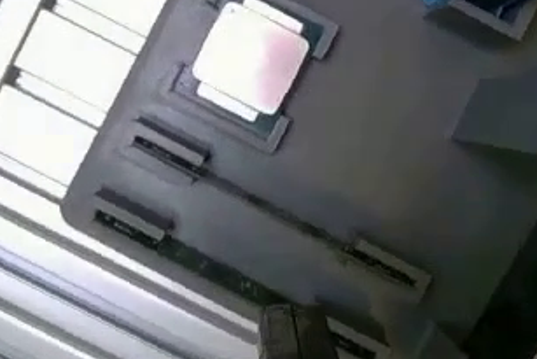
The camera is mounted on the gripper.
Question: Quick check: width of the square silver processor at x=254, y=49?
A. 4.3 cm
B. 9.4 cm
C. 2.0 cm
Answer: A. 4.3 cm

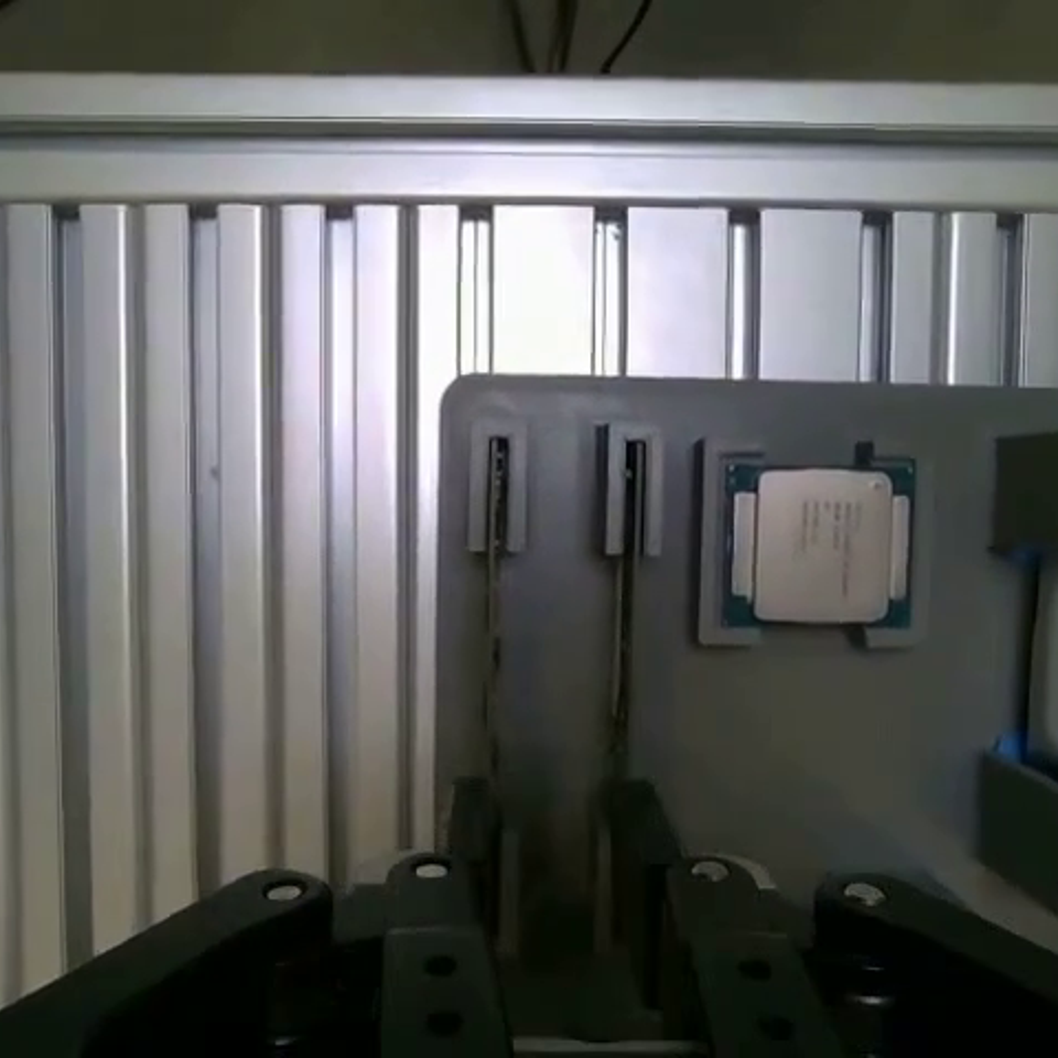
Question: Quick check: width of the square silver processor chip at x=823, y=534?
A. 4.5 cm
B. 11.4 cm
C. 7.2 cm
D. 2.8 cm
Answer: A. 4.5 cm

